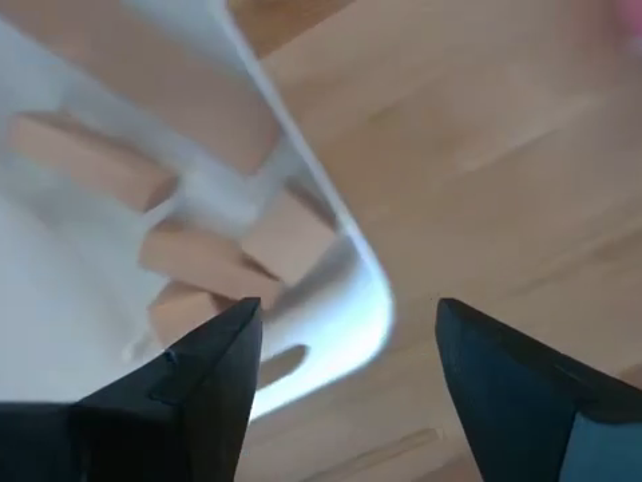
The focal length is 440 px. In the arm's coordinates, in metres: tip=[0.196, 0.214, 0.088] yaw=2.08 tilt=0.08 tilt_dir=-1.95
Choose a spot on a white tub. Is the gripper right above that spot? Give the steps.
White tub: pixel (335, 241)
Where the gripper would land: (350, 225)
Offset right in the image ≈ -0.007 m
Offset up in the image ≈ -0.007 m
Image right, in the arm's axes = (cos(yaw), sin(yaw)) = (cos(2.08), sin(2.08)) = (-0.487, 0.873)
Image up, in the arm's axes = (-sin(yaw), cos(yaw)) = (-0.873, -0.487)
Move = offset right * image right + offset up * image up = -0.007 * (-0.487, 0.873) + (-0.007) * (-0.873, -0.487) = (0.010, -0.003) m
Goal = tip + move = (0.196, 0.214) + (0.010, -0.003) = (0.206, 0.211) m
Length of the move = sqrt(0.010^2 + (-0.003)^2) = 0.010 m
Lined up (within 0.02 m)? 0.010 < 0.02, so yes
